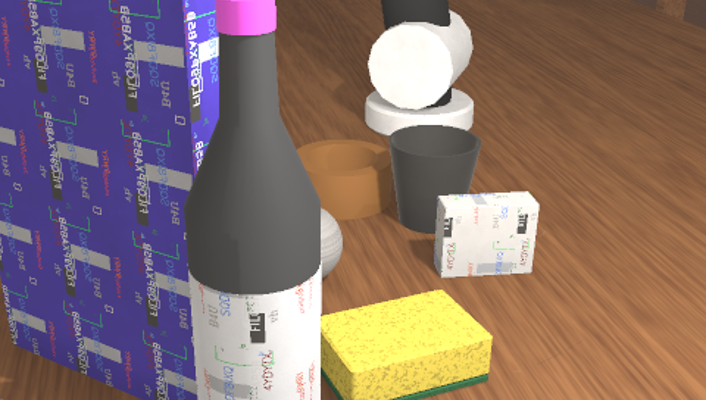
What depth would a depth sensor at the camera report for the sponge at (402, 352)? Reply in plain English. -> Around 59.6 centimeters.
If I'm looking through this camera, how far away is the box at (93, 149)? Reply in plain English. -> Around 53.0 centimeters.
Where along the depth axis is point (128, 215), counting from the camera? Reply in plain English. -> I'd say 53.6 centimeters.
Tell me the distance between the camera and point (177, 311). Reply in plain English. -> Close to 54.7 centimeters.
Let me know the depth of point (339, 375). Reply in plain English. -> Point (339, 375) sits about 59.9 centimeters away.
Measure the straight-line distance from the box at (93, 149) to the sponge at (402, 352). Reply in plain English. -> Looks like 25.1 centimeters.
Estimate the distance from the camera to point (133, 105). Reply in plain English. -> I'd estimate 49.9 centimeters.
Distance between point (133, 105) and point (49, 353) please
Reply in plain English. -> They're about 24.5 centimeters apart.
